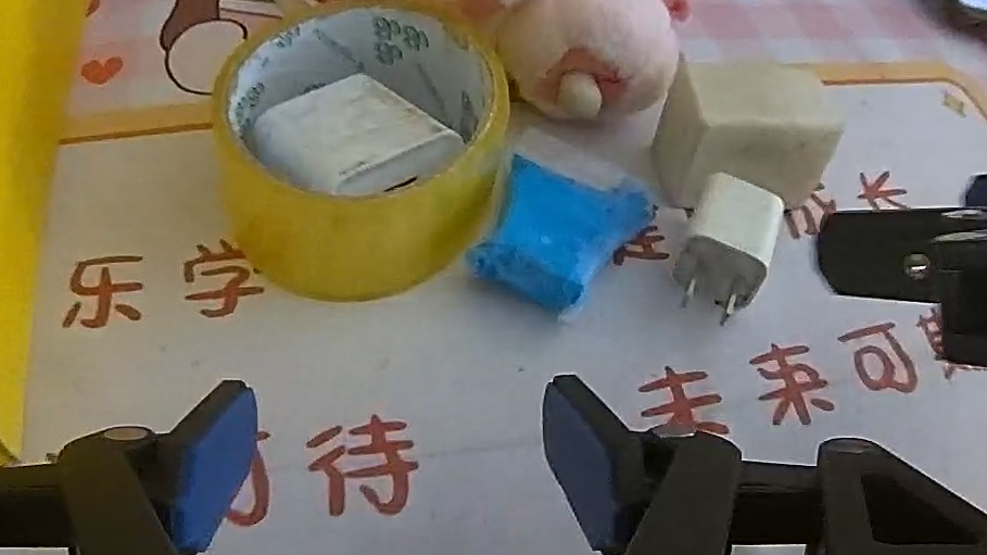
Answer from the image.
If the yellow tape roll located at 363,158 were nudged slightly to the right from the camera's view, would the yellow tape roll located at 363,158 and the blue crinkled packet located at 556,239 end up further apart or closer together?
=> closer together
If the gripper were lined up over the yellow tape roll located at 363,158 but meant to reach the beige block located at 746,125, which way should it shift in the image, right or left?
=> right
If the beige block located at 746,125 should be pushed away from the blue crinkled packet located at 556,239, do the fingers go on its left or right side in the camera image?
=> left
